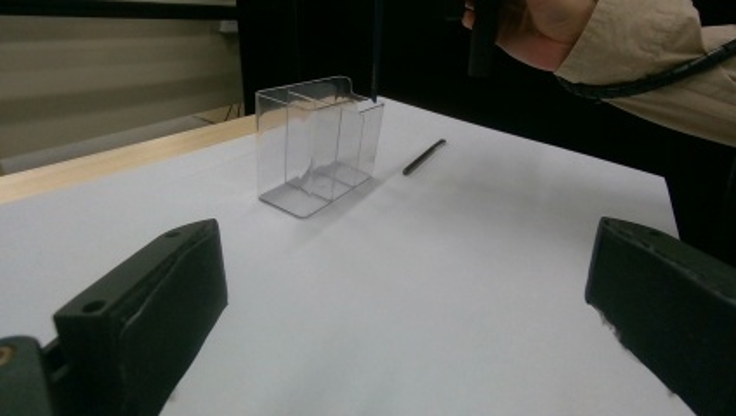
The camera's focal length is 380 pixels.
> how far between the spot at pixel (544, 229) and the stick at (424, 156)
7.0 in
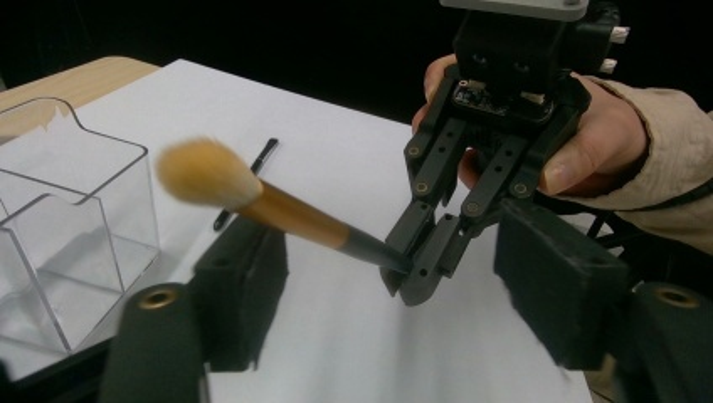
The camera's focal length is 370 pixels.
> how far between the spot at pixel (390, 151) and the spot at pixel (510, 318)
9.2 in
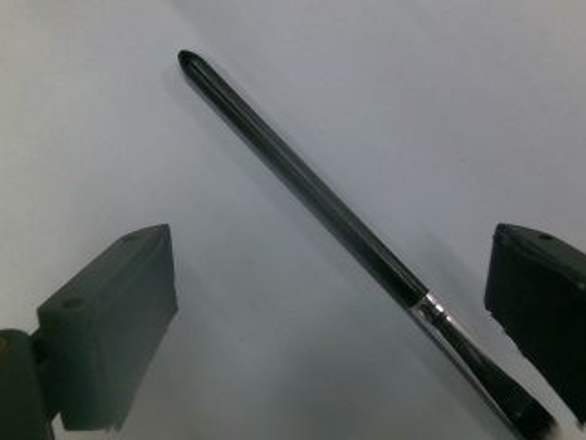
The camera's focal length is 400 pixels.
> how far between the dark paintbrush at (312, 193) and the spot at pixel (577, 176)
3.2 in
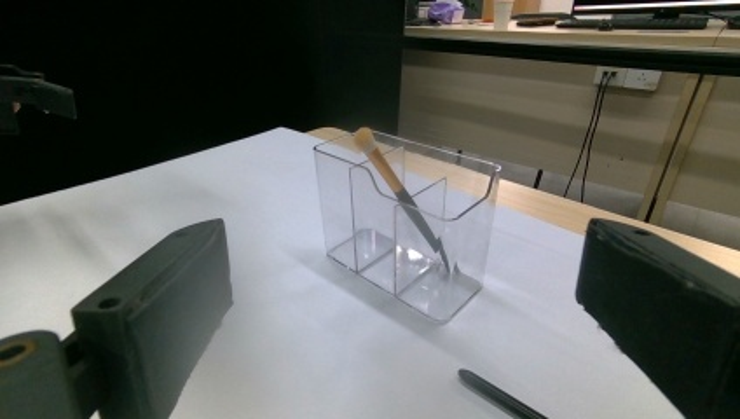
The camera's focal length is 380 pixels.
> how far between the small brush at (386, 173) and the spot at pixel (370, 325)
4.3 in
